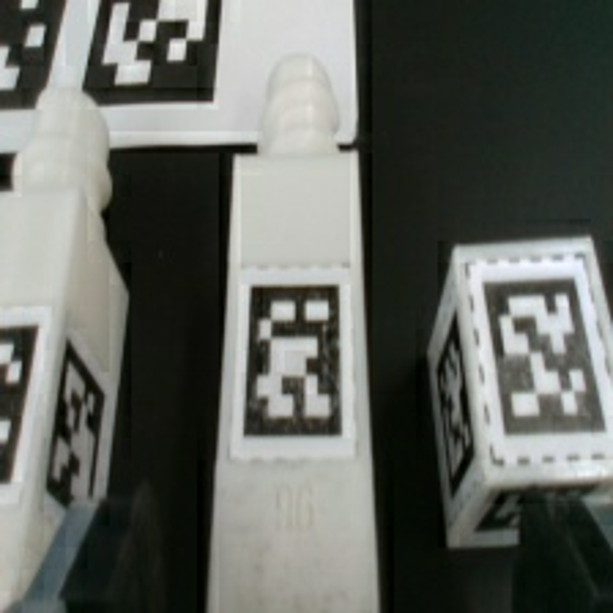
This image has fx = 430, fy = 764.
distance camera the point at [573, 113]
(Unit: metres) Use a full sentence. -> The z-distance from the camera to the point at [573, 113] is 0.145 m.
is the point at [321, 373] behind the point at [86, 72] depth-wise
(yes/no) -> No.
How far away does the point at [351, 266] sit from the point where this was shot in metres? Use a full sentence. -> The distance from the camera to the point at [351, 266] is 0.093 m.
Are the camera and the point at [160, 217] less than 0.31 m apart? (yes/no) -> Yes.
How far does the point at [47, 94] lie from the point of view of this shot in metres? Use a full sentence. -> Relative to the camera, the point at [47, 94] sits at a depth of 0.124 m.
